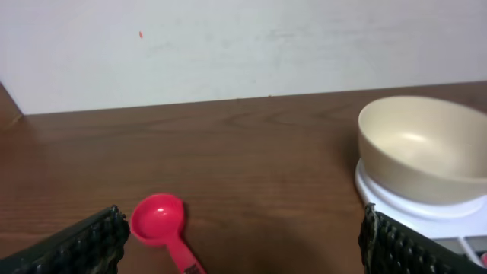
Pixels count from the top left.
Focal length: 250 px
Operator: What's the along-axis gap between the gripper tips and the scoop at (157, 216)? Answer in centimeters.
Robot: approximately 17.8 cm
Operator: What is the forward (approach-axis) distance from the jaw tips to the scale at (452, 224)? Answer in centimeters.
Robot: approximately 13.7 cm
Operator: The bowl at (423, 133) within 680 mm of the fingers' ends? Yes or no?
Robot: yes
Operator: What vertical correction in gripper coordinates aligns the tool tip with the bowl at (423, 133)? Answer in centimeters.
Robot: down: 8.3 cm
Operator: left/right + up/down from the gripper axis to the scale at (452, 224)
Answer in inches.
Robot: right: 9.3 in and down: 5.5 in
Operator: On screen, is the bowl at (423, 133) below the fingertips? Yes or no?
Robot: no
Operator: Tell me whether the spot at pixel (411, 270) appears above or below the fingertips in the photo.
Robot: below
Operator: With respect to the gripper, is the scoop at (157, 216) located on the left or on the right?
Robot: left
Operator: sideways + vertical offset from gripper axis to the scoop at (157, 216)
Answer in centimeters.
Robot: left: 11.7 cm and down: 16.8 cm
